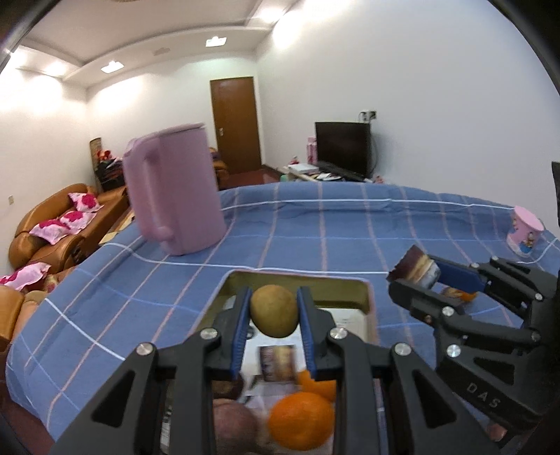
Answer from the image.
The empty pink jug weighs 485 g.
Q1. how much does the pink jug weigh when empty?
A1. The pink jug weighs 485 g when empty.

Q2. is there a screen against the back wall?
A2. yes, a black one

Q3. Please report the distance between the lens and the spot located at 274,312. No need to be exact. Spell it out.
A3. Ten centimetres

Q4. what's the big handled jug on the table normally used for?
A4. holding and pouring liquids

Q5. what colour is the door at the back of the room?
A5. brown

Q6. Give the depth of the blue checked tablecloth located at 315,228 relative to the camera. No need to be exact. Spell it out.
A6. Thirty-eight centimetres

Q7. Need the farther of the spot at 172,191 and the open gold-lined tin box located at 368,291 from the camera.
A7. The spot at 172,191

